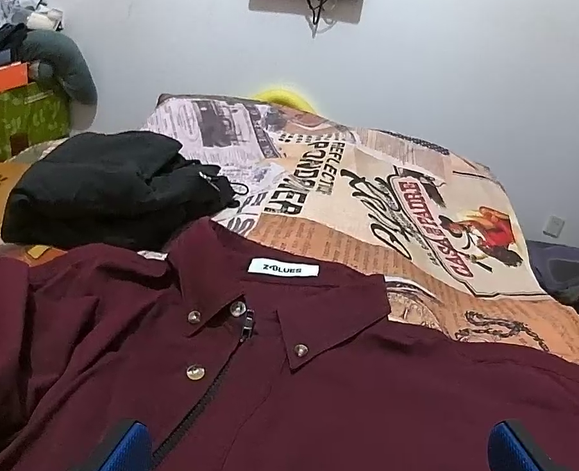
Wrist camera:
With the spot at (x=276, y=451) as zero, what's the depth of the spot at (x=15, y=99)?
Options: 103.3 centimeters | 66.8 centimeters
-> 103.3 centimeters
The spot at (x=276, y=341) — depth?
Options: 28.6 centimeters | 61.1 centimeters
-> 28.6 centimeters
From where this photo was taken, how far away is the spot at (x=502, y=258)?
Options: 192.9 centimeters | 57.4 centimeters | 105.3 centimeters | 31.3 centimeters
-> 57.4 centimeters
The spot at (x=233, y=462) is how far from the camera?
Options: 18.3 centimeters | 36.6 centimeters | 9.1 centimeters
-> 18.3 centimeters
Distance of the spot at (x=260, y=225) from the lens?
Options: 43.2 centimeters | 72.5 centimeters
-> 43.2 centimeters
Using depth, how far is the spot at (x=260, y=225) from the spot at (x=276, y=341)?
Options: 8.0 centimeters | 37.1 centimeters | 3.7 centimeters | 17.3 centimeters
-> 17.3 centimeters
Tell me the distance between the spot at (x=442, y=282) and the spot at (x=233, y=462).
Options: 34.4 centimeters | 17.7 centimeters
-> 34.4 centimeters
